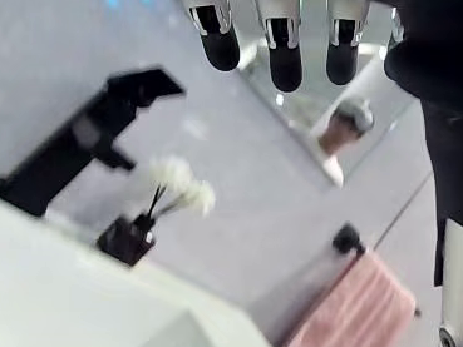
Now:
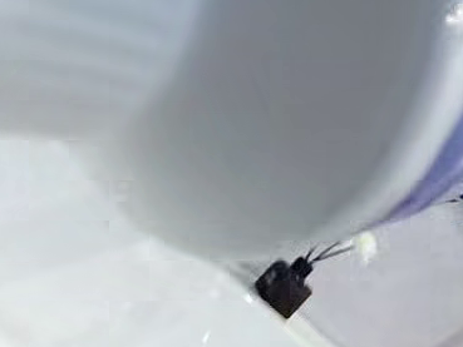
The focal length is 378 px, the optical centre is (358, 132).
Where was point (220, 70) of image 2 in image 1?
out of view
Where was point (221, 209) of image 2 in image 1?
out of view
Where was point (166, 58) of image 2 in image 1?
out of view
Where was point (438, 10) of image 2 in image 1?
out of view
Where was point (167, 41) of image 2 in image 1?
out of view
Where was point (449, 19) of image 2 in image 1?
out of view
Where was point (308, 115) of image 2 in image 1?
out of view
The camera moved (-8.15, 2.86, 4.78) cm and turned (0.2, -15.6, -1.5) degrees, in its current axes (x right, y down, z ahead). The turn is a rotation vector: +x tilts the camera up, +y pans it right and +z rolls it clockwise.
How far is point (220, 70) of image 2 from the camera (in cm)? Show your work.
In image 1: out of view, so can't triangulate
Depth by eye ≈ 6.2 cm
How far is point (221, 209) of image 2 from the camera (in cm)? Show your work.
In image 1: out of view, so can't triangulate
Depth by eye ≈ 7.5 cm
